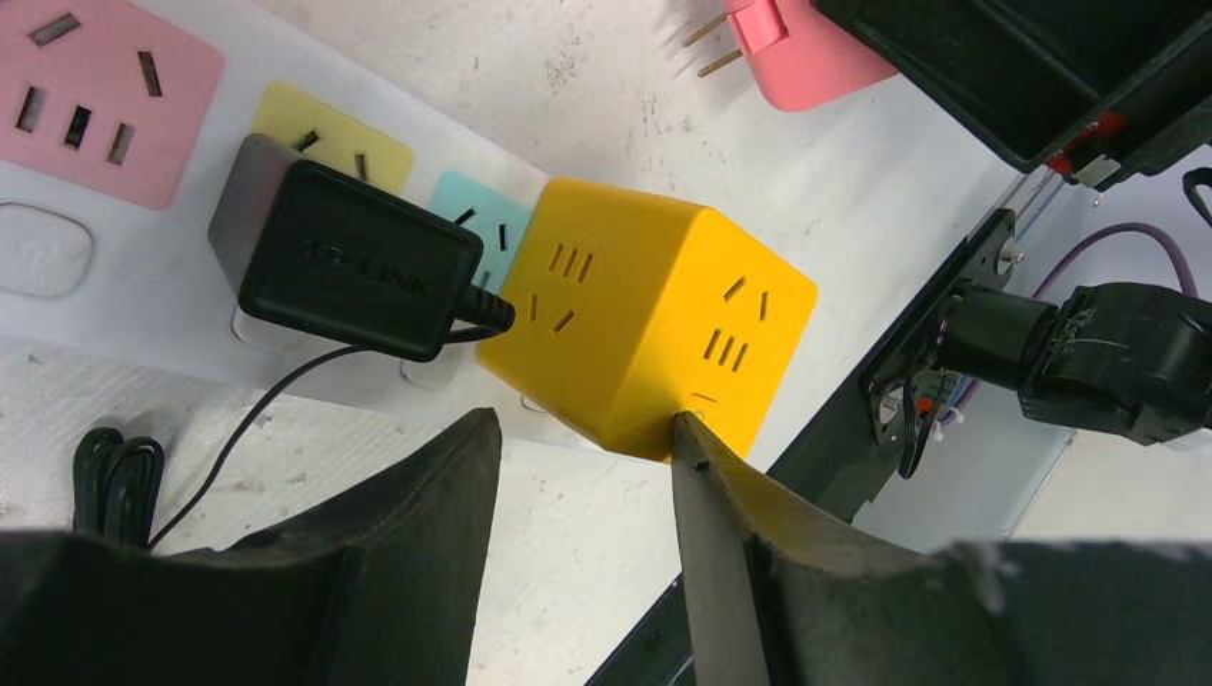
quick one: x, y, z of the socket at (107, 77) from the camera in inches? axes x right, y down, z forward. -3.5, -1.9, 4.3
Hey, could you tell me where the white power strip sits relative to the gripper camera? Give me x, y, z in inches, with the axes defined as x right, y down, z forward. -3.8, -0.5, 4.7
